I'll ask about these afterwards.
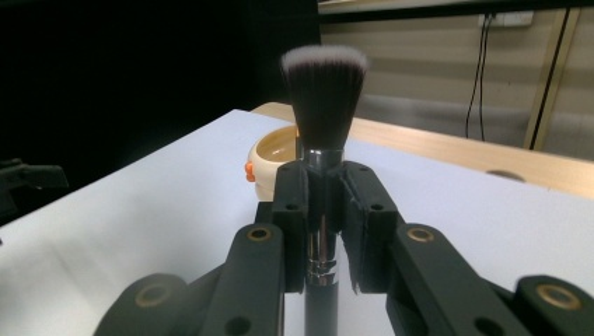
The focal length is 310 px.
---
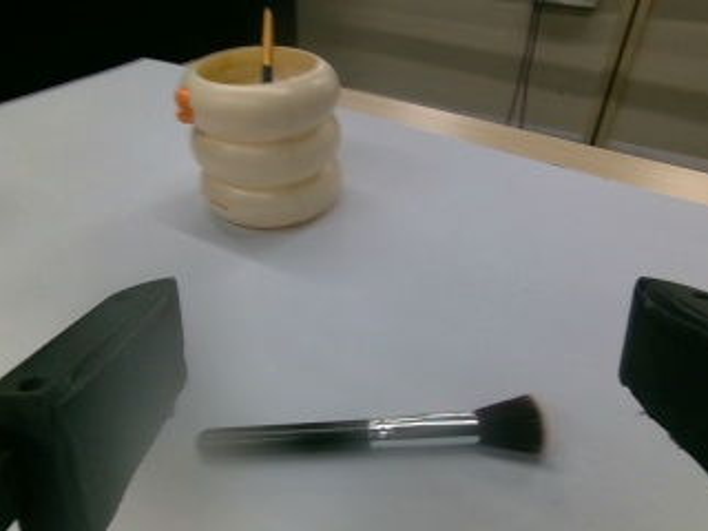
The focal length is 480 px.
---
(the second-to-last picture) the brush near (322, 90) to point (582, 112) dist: 155.8 cm
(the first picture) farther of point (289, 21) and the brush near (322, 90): point (289, 21)
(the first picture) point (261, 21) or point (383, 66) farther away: point (383, 66)
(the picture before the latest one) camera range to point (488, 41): 123.1 cm
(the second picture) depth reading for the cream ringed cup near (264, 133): 28.4 cm
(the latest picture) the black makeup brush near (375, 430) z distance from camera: 20.4 cm
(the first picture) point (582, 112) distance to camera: 116.8 cm
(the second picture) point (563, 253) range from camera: 31.0 cm
